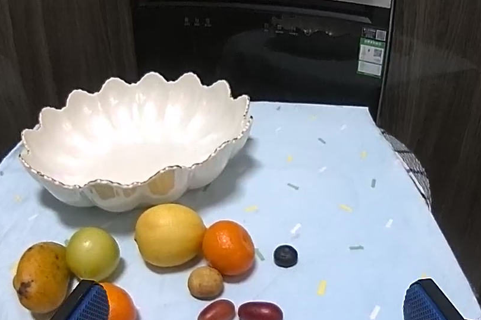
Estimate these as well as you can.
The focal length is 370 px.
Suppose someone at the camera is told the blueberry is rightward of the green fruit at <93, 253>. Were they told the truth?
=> yes
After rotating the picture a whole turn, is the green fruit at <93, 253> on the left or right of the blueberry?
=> left
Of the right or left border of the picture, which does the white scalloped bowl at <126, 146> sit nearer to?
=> left
